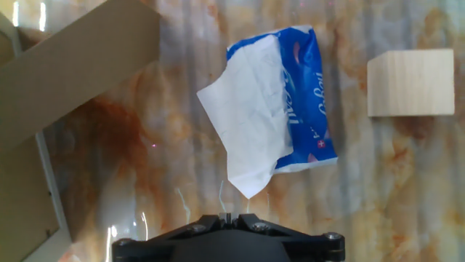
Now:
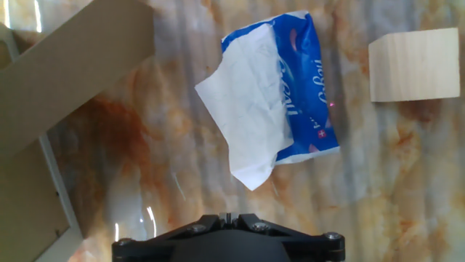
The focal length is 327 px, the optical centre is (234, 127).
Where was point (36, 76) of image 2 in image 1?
[46, 67]
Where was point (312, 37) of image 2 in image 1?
[315, 51]
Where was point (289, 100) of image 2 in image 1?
[291, 109]
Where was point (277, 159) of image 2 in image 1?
[276, 167]
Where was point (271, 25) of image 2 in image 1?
[276, 37]
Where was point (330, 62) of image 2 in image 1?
[330, 77]
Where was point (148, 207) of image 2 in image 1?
[142, 212]
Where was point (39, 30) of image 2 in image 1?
[43, 30]
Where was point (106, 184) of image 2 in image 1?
[100, 186]
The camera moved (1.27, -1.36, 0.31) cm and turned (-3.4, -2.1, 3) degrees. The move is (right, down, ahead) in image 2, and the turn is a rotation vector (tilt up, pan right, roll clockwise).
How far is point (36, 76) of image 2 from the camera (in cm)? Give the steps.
Same point in image 1: (46, 67)
Lens distortion: small
With the camera's turn undone = (46, 67) rotated by (3.4, 2.1, -3) degrees = (56, 58)
Shift in x = 56 − 36 = 20 px
Pixels from centre = 56 − 234 = -178 px
Depth = (focal length × move right − pixels from centre × move ahead) ÷ shift = (327 × 1.27 − (-178) × 0.31) ÷ 20 = (415.29 − (-55.18)) ÷ 20 = 470.47 ÷ 20 = 23.5 cm
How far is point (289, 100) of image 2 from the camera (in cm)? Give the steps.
Same point in image 1: (291, 109)
Lens distortion: small
With the camera's turn undone = (291, 109) rotated by (3.4, 2.1, -3) degrees = (302, 86)
Shift in y = 86 − 100 = -14 px
Pixels from centre = 86 − 127 = -41 px
Depth = (focal length × move down − pixels from centre × move ahead) ÷ shift = (327 × (-1.36) − (-41) × 0.31) ÷ (-14) = (-444.72 − (-12.71)) ÷ (-14) = -432.01 ÷ (-14) = 30.9 cm
